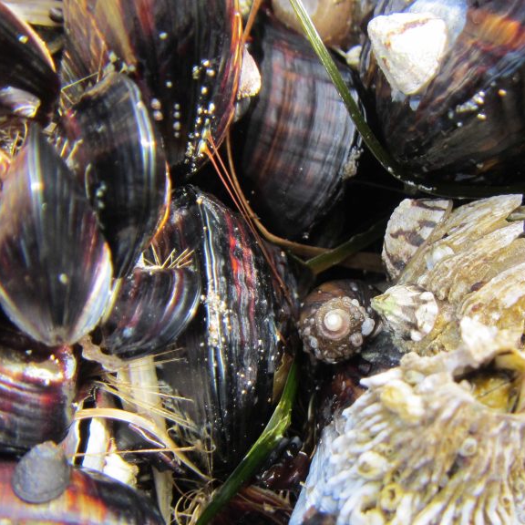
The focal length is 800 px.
**Question:** From this photo, how wide is the black mussel shell near [226, 332]?
[A] 2 centimetres
[B] 3 centimetres
**Answer:** [A]

**Question:** Measure longest side of the black mussel shell near [226, 332].
[A] 2 centimetres
[B] 5 centimetres
[C] 10 centimetres
[D] 22 centimetres
**Answer:** [B]

**Question:** When you look at this picture and think about how far things are from the camera, which would you say is nearer, the small barnacle on shell near [437, 442] or the encrusted shell near [488, 282]?
[A] the encrusted shell
[B] the small barnacle on shell
**Answer:** [B]

